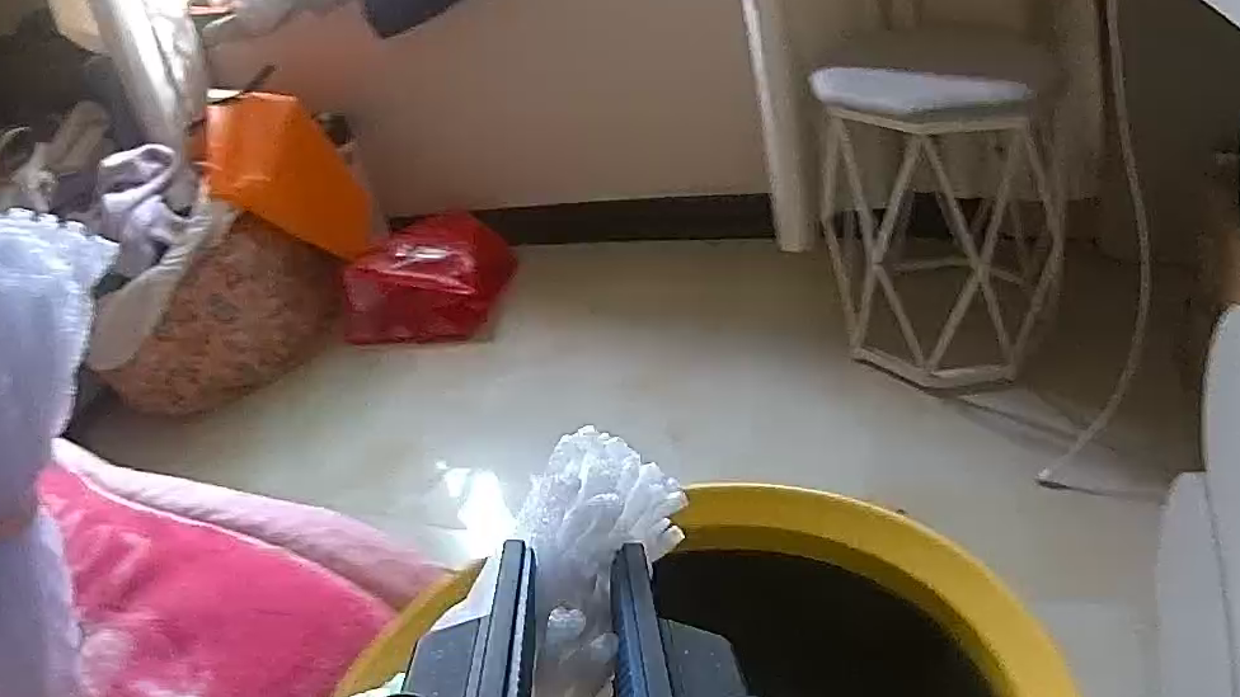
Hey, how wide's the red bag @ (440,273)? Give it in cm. Just about 35.3cm.
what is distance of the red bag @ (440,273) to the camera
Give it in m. The camera is 1.517m from the red bag @ (440,273).
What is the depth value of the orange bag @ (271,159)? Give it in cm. It's roughly 143.7cm from the lens.
